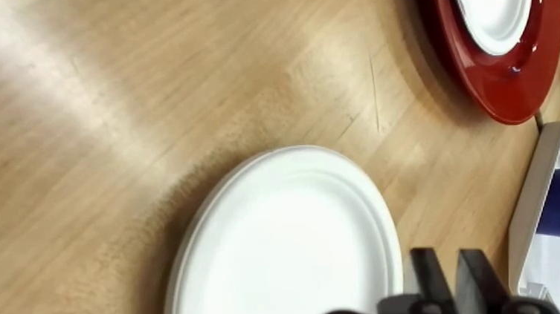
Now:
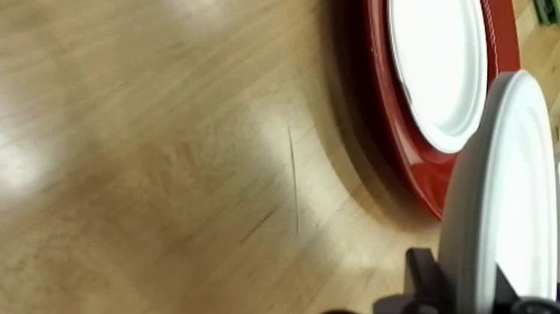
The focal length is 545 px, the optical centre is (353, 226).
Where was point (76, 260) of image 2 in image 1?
[241, 152]
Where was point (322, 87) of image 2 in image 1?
[390, 7]
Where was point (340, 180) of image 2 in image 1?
[408, 85]
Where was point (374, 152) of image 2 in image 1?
[433, 59]
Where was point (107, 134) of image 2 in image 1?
[250, 61]
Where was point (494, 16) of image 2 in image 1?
out of view
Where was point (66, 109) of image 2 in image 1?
[225, 45]
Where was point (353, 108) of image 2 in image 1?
[415, 22]
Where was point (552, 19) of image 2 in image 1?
out of view
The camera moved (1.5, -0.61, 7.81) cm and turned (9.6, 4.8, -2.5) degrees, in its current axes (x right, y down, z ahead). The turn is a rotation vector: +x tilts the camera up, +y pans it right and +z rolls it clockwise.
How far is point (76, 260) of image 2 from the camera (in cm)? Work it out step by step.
Same point in image 1: (241, 152)
Lens distortion: small
Without the rotation = (241, 152) rotated by (-9.6, -4.8, 2.5) degrees = (195, 237)
Parallax in x = 195 - 76 = 119 px
Pixels from centre = 195 - 353 = -158 px
Depth = (focal length × move right - pixels from centre × move ahead) / parallax = (545 × 1.5 - (-158) × 7.81) / 119 = (817.5 - (-1233.98)) / 119 = 2051.48 / 119 = 17.2 cm
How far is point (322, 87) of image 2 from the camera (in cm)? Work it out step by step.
Same point in image 1: (390, 7)
Lens distortion: small
Without the rotation = (390, 7) rotated by (-9.6, -4.8, 2.5) degrees = (351, 108)
Parallax in x = 351 - 322 = 29 px
Pixels from centre = 351 - 353 = -2 px
Depth = (focal length × move right - pixels from centre × move ahead) / parallax = (545 × 1.5 - (-2) × 7.81) / 29 = (817.5 - (-15.62)) / 29 = 833.12 / 29 = 28.7 cm
